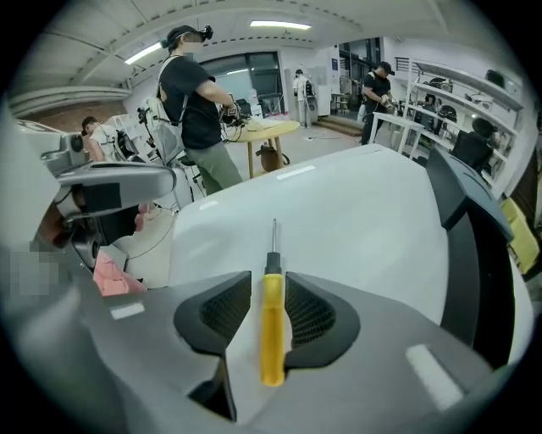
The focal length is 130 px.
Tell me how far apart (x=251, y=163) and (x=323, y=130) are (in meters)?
3.156

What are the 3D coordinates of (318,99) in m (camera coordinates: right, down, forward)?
(1.584, -3.695, 3.254)

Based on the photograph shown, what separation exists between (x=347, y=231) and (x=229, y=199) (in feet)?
0.654

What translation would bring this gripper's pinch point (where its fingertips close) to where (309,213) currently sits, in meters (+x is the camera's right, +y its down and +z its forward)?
(0.065, -0.051, 0.077)

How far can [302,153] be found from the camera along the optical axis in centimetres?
221.9

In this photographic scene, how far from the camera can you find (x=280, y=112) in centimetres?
375.6

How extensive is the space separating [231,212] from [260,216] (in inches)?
2.05

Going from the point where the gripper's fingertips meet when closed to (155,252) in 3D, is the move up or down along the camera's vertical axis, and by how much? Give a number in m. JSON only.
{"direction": "down", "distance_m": 0.426}

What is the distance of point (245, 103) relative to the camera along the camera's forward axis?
2.847m

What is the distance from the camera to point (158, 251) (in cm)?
117.8

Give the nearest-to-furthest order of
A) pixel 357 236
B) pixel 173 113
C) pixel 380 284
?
pixel 380 284 → pixel 357 236 → pixel 173 113

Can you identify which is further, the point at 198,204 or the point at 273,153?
the point at 273,153

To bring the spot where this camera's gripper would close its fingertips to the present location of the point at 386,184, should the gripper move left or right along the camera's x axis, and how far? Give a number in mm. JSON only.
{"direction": "right", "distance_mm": 232}

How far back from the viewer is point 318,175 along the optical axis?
237 mm

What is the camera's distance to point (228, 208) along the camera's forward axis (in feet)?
0.711

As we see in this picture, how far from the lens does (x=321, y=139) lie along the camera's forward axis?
2.600 meters

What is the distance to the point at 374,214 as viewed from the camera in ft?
0.514

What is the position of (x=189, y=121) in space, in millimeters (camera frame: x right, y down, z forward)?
(-448, -501, 552)

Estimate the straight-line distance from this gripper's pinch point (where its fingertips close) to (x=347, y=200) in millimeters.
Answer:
167

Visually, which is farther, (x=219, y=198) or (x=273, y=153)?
(x=273, y=153)

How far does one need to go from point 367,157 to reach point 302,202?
0.245 m

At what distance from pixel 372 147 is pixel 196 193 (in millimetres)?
2117

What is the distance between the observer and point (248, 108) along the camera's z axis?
2.930 meters

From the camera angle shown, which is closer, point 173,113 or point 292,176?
point 292,176

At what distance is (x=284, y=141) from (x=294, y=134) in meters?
0.629

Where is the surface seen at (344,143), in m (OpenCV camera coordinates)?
(1.599, -1.464, 2.331)

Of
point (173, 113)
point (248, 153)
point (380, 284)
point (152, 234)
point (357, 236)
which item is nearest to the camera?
point (380, 284)
